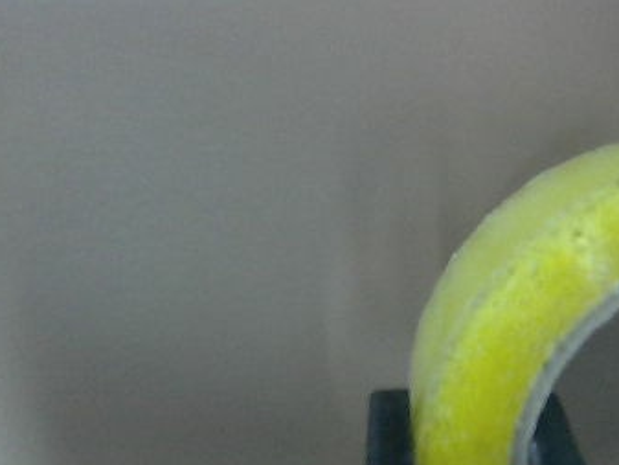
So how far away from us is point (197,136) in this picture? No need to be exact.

About 219 mm

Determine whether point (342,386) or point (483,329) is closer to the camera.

Point (483,329)

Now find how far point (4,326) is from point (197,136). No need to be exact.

About 69 mm

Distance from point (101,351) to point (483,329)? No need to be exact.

About 122 mm

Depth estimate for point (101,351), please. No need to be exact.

About 224 mm

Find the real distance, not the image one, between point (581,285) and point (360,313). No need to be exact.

About 93 mm

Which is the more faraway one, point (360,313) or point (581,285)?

Point (360,313)

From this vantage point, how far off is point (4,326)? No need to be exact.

About 225 mm

